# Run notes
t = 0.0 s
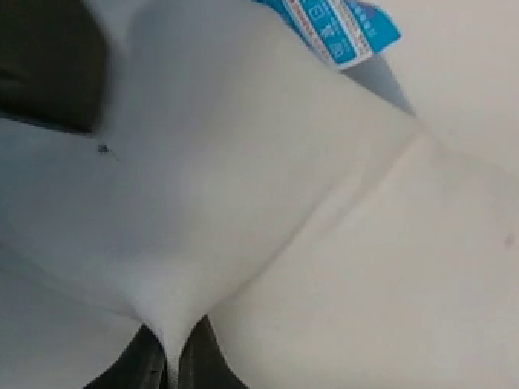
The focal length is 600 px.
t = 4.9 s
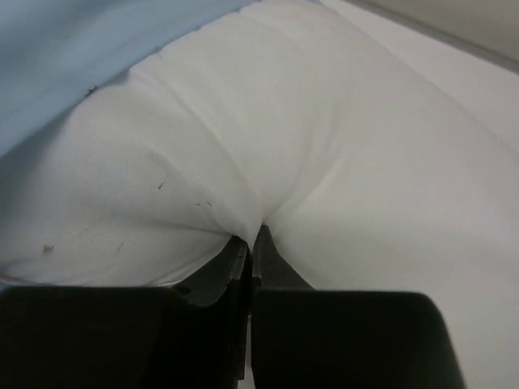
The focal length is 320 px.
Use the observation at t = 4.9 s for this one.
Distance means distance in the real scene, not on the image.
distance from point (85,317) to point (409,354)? 0.03 metres
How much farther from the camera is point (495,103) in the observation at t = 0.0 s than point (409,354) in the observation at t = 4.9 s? 0.39 metres
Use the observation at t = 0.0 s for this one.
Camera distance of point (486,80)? 0.43 metres
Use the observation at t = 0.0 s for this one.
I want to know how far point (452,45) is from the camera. 0.43 metres
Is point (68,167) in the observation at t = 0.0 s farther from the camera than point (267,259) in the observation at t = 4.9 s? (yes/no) yes
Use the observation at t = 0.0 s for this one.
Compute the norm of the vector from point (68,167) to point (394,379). 0.15 metres
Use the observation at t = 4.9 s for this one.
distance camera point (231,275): 0.09 metres
